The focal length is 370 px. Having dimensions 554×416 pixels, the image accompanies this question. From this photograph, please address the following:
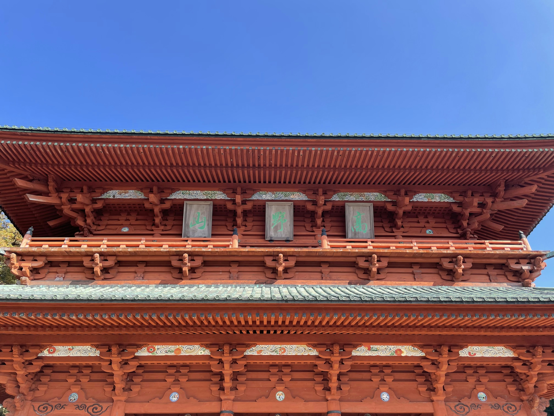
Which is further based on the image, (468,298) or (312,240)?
(312,240)

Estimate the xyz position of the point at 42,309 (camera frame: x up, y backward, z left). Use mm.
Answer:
(-1993, -7309, 4623)

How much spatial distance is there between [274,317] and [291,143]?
18.3 ft

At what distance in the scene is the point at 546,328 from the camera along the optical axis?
7953mm

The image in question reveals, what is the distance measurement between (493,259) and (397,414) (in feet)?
17.4

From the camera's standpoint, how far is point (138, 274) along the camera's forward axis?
10.7m

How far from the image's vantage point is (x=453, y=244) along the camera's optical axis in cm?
1167

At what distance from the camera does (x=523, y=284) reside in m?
10.9

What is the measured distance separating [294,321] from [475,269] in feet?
22.1

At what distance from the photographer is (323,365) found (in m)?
8.14

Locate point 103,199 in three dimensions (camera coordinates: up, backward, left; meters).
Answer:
(0.27, -12.20, 5.71)

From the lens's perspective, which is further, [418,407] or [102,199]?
[102,199]

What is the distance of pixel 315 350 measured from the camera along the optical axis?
815 centimetres

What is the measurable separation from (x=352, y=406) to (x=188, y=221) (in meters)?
7.21

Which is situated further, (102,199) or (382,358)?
(102,199)

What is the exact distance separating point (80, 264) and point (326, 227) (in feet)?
25.3

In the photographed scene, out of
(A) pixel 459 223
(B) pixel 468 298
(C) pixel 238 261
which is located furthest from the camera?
(A) pixel 459 223

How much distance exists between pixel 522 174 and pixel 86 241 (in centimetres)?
1401

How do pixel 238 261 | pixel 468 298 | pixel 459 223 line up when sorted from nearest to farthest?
pixel 468 298 < pixel 238 261 < pixel 459 223

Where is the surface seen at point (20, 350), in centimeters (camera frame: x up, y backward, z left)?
(-301, -785, 545)

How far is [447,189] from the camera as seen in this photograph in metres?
12.5

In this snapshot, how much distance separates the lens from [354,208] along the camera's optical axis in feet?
40.8

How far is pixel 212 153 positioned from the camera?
37.1 ft
